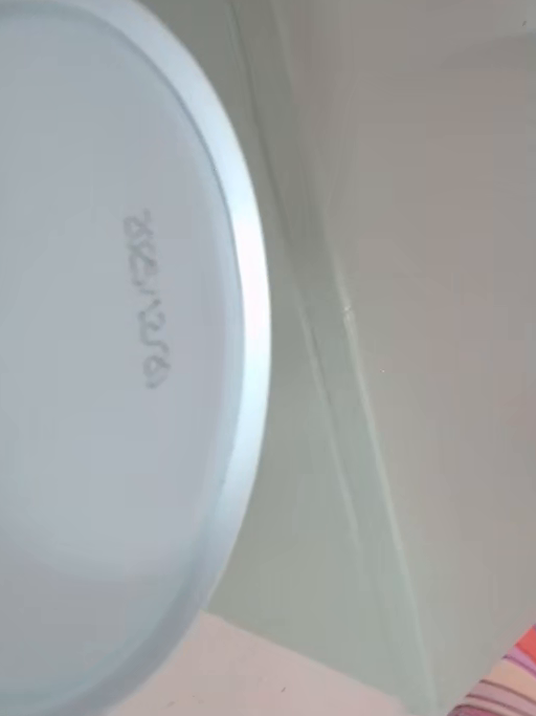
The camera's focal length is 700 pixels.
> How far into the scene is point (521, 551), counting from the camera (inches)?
12.3
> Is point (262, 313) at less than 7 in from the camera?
Yep
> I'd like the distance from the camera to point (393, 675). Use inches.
11.6
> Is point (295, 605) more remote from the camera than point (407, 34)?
Yep
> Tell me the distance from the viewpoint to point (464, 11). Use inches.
10.8
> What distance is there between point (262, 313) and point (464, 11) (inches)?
9.0
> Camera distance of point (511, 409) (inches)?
11.9
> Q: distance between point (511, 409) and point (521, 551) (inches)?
2.7
